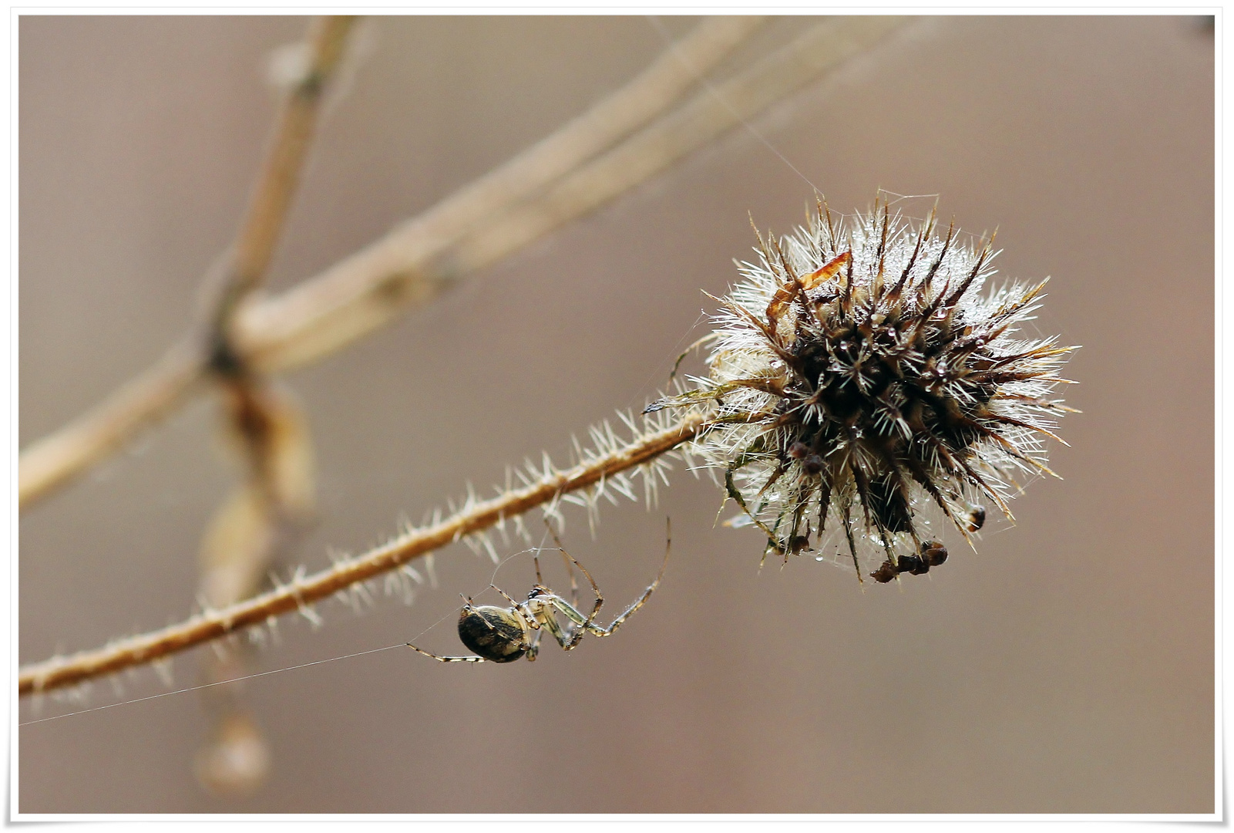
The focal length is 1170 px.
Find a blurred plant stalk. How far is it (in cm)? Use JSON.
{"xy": [469, 227], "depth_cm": 8.8}
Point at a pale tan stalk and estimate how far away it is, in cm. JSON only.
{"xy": [390, 278], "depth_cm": 8.6}
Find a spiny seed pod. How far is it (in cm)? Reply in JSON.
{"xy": [875, 388], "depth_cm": 5.8}
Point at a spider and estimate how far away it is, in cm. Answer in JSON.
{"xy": [533, 617], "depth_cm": 7.9}
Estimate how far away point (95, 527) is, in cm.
12.2
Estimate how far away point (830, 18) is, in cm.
7.9
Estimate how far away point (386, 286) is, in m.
0.09
